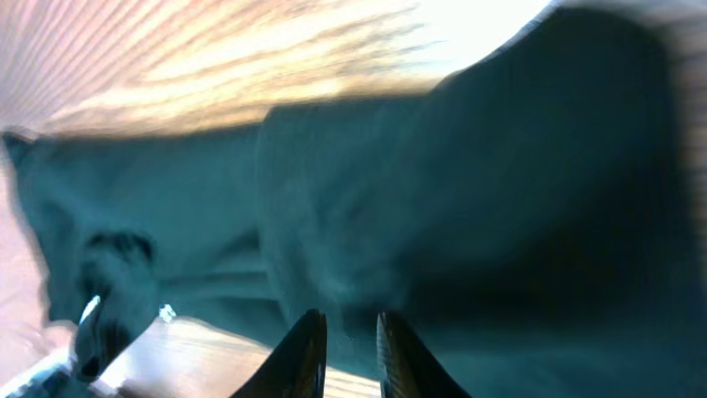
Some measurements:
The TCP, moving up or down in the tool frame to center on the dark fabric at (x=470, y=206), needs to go 0.017 m up.
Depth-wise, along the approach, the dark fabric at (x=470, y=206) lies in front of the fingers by 0.040 m.
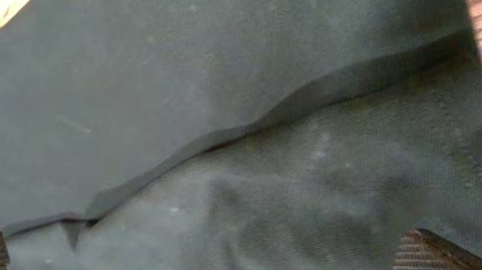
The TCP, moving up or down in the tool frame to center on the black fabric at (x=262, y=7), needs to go 0.036 m up.
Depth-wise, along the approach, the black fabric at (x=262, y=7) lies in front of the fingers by 0.085 m.
